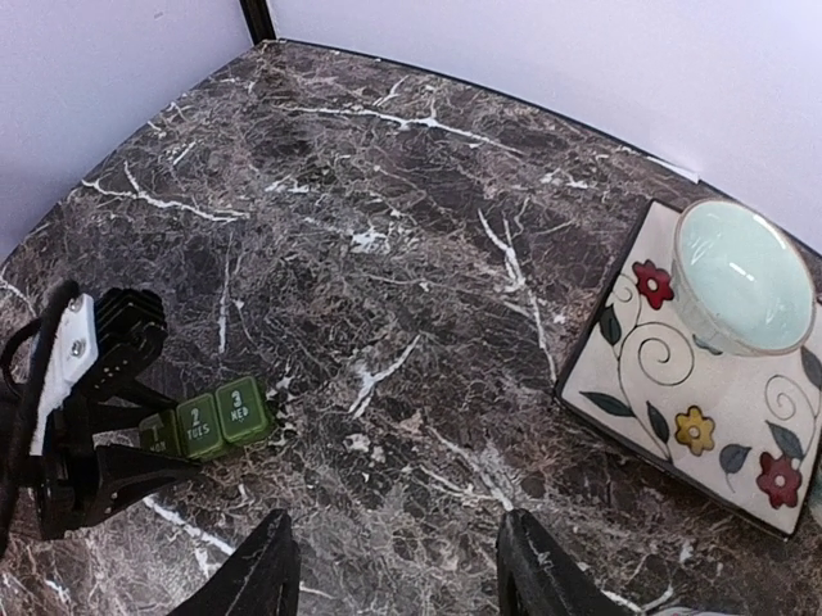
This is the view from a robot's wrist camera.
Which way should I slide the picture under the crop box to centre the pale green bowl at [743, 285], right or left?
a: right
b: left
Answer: b
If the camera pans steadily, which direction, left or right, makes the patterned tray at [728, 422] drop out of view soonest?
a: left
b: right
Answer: a
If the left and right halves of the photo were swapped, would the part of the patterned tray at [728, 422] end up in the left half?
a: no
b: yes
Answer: b
